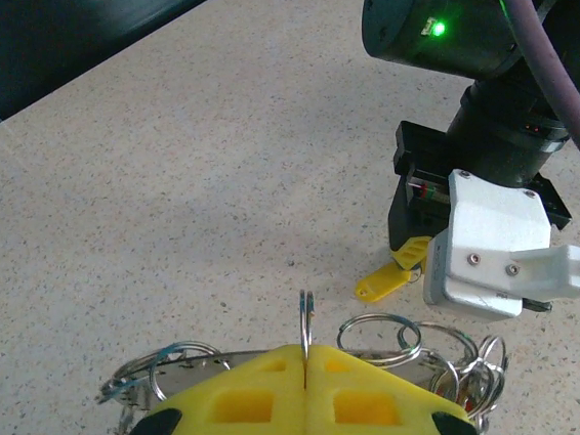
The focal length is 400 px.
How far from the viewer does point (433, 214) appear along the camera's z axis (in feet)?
0.764

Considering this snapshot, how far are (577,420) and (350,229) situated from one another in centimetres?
20.3

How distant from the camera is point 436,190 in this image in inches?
8.76

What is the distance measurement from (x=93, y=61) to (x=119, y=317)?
409 millimetres

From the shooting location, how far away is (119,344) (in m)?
0.314

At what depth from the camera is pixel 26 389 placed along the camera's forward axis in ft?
0.993

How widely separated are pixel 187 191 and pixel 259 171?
0.245 feet

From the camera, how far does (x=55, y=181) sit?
1.414 ft

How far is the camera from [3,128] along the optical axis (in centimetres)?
49.8

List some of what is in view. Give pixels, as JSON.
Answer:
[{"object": "keyring", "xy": [305, 319]}]

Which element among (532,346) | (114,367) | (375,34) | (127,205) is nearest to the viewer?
(375,34)

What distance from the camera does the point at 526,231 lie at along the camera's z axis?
0.648 ft

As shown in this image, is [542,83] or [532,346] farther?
[532,346]

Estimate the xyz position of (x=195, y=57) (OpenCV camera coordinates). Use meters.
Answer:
(-0.126, -0.213, 0.535)

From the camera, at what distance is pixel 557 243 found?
0.314 m

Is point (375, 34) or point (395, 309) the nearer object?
point (375, 34)

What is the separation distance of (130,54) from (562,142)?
0.542 meters

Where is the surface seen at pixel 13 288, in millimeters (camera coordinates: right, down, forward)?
(-246, 63, 358)
